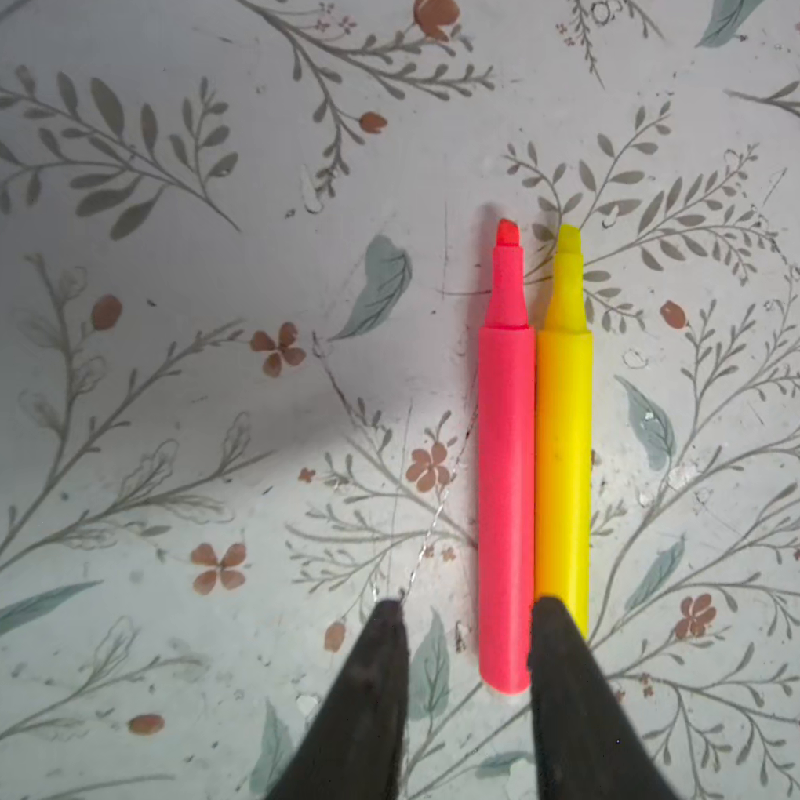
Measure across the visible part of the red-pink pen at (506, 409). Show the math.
Physical size ≈ 12.1 cm
Edge pixels: (506, 220), (506, 692)
Apparent size = 692 − 220 = 472 px
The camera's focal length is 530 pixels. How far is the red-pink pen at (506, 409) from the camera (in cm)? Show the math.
Depth = focal length × physical size ÷ apparent size = 530 × 12.1 ÷ 472 = 13.6 cm
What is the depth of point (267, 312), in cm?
13.1
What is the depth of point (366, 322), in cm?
13.6
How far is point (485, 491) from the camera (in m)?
0.142
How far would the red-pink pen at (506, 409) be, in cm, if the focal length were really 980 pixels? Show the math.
Depth = focal length × physical size ÷ apparent size = 980 × 12.1 ÷ 472 = 25.1 cm
